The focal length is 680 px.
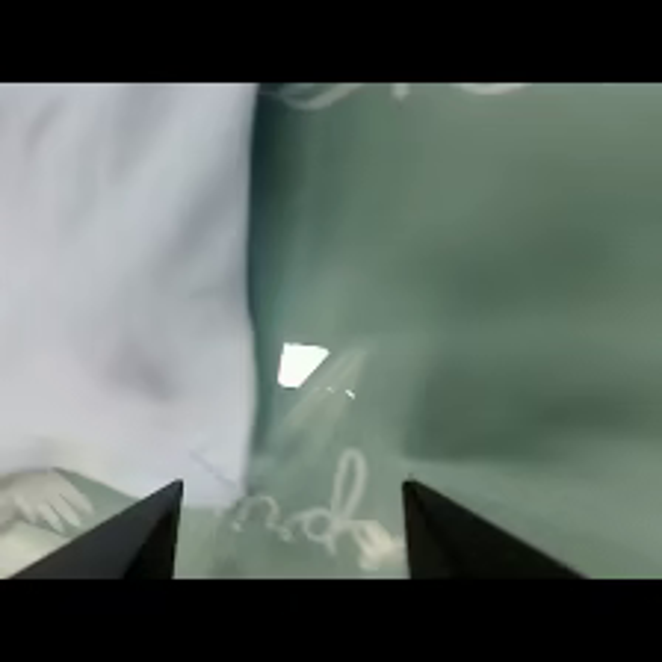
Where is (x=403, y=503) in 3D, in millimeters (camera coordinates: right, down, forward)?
(33, 39, 194)

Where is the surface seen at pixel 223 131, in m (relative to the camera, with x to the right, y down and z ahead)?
(-0.015, -0.055, 0.156)

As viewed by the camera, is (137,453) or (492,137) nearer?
(492,137)

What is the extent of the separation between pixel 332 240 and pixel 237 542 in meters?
0.14

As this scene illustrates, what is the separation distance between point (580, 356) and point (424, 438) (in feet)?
0.16

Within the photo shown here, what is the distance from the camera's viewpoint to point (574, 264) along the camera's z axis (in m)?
0.13

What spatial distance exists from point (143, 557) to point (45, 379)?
5.20 inches

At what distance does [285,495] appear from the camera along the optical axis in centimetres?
22.3

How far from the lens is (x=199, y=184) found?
0.549 feet

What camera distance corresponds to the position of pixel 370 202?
149mm

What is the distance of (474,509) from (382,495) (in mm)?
27

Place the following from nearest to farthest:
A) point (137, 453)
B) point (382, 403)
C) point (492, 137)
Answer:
point (492, 137) < point (382, 403) < point (137, 453)

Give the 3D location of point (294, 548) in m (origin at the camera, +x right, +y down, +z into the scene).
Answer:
(0.002, 0.063, 0.236)

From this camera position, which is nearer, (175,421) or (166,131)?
(166,131)

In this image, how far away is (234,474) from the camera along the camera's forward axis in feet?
0.76

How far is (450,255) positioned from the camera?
14.5cm

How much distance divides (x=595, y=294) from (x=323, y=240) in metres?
0.06

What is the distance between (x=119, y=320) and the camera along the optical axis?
8.59 inches

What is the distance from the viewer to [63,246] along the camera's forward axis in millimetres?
213

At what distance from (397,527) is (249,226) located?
9.9cm

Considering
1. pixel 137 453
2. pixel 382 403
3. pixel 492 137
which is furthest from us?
pixel 137 453

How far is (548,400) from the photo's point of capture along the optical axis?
0.15 metres

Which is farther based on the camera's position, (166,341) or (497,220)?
(166,341)
